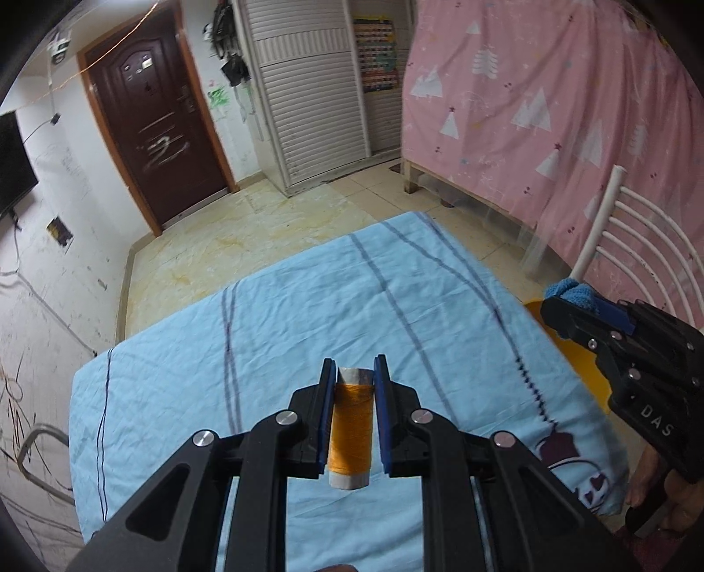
Please tell me the depth of point x=126, y=335 as seen from the camera. Answer: 128 centimeters
Measure how far point x=532, y=407 and point x=196, y=373 are from each other. Answer: 31 centimeters
distance camera point x=307, y=95 Answer: 143 centimeters
